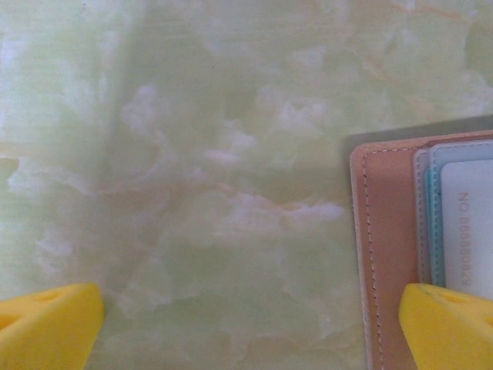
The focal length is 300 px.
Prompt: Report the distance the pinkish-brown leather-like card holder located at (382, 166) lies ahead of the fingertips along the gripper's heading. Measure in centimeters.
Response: 1.7 cm

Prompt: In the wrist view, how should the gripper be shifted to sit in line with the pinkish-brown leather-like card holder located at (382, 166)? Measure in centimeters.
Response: right 4.1 cm and up 3.2 cm

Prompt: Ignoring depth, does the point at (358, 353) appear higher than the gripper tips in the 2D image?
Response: no

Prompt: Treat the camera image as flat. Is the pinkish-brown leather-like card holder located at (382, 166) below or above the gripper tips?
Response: above

